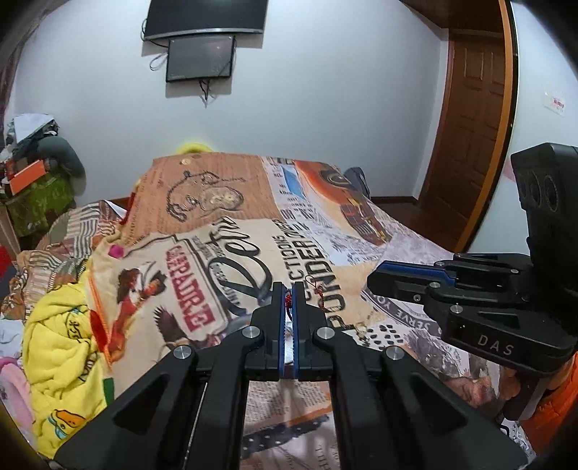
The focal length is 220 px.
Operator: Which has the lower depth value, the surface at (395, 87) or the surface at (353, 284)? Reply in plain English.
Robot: That would be the surface at (353, 284).
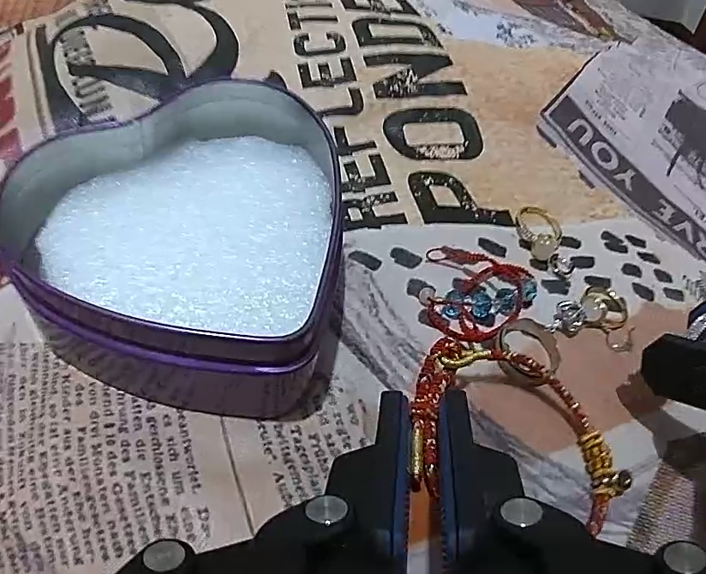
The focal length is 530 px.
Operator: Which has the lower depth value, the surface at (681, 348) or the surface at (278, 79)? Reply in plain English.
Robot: That would be the surface at (681, 348).
